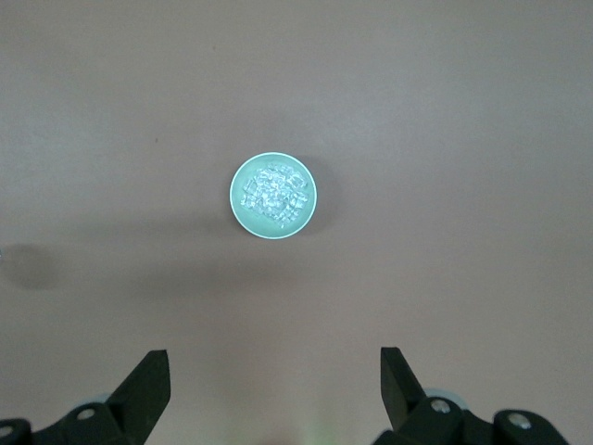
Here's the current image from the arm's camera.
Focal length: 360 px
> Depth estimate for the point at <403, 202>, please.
Around 24.0 in.
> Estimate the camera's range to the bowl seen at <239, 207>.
Around 22.8 in.
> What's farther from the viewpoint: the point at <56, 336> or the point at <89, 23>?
The point at <56, 336>.
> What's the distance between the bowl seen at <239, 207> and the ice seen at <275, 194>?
Around 2.4 in.
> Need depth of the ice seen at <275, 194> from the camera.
Around 23.0 in.
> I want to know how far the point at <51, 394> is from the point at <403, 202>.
Around 29.3 in.
